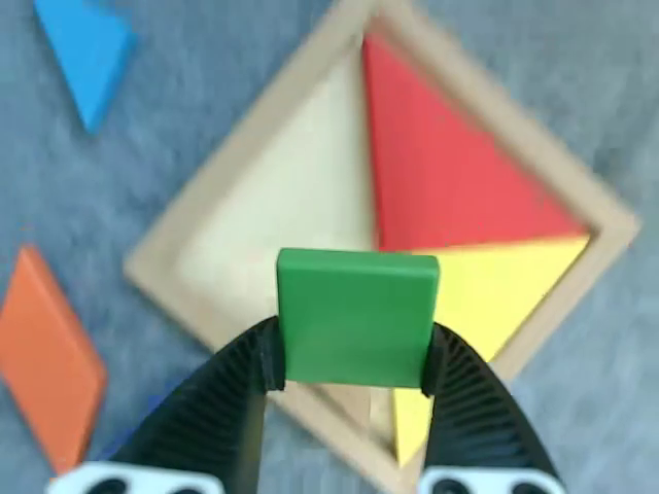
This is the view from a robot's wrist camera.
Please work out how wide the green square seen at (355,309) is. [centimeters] 3.5
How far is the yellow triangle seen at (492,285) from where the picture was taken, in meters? 0.153
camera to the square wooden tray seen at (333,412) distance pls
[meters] 0.153
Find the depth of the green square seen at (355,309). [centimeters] 10.6
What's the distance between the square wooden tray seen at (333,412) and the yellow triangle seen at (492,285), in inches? 2.6
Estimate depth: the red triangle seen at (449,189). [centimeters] 15.0
